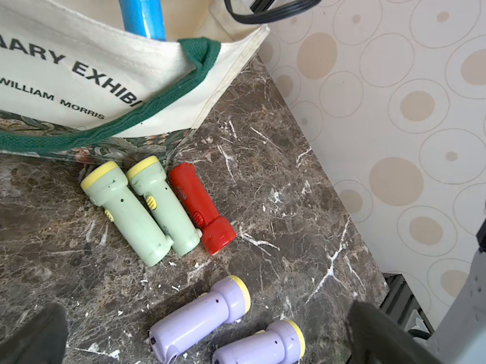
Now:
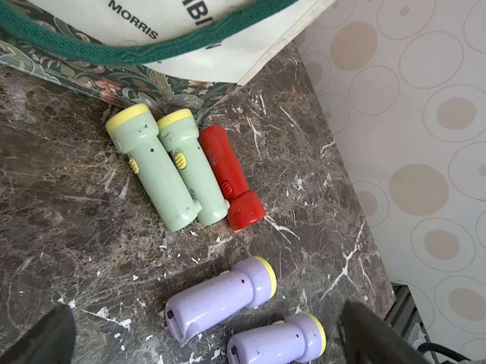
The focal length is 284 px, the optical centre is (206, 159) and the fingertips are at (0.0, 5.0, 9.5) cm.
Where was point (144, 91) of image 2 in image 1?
[112, 147]
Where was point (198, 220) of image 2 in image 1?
[175, 251]
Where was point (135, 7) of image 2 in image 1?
[81, 102]
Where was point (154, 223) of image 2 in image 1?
[134, 261]
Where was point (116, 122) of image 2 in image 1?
[88, 182]
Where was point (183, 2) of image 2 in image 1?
[115, 95]
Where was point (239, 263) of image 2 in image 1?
[216, 284]
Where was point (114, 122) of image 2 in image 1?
[87, 182]
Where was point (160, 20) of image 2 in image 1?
[103, 106]
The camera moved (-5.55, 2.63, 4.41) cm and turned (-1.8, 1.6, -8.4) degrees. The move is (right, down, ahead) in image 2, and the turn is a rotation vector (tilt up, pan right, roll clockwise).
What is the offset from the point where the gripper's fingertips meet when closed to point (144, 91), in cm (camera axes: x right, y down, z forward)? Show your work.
Same point in image 1: (112, 147)
Lens distortion: small
Corrected for the turn = (112, 147) rotated by (1.8, -1.6, 8.4) degrees = (106, 124)
Shift in x = 106 - 144 = -38 px
Pixels from centre = 106 - 206 = -100 px
Depth = (focal length * move right - pixels from centre * move ahead) / shift = (284 * (-5.55) - (-100) * 4.41) / (-38) = (-1576.2 - (-441)) / (-38) = -1135.2 / (-38) = 29.9 cm
Right of the camera ~ -6.5 cm
Down from the camera ~ -6.7 cm
Offset = (right, down, depth) - fingertips = (-6.5, -6.7, 29.9) - (0.0, 5.0, 9.5) = (-6.5, -11.7, 20.4) cm
Between the fingers? no
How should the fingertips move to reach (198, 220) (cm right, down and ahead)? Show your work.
Same point in image 1: (175, 251)
Lens distortion: small
Corrected for the turn = (175, 251) rotated by (1.8, -1.6, 8.4) degrees = (155, 236)
Shift in x = 155 - 198 = -43 px
Pixels from centre = 155 - 206 = -51 px
Depth = (focal length * move right - pixels from centre * move ahead) / shift = (284 * (-5.55) - (-51) * 4.41) / (-43) = (-1576.2 - (-224.91)) / (-43) = -1351.29 / (-43) = 31.4 cm
Right of the camera ~ -0.8 cm
Down from the camera ~ 6.4 cm
Offset = (right, down, depth) - fingertips = (-0.8, 6.4, 31.4) - (0.0, 5.0, 9.5) = (-0.8, 1.4, 21.9) cm
Between the fingers? no
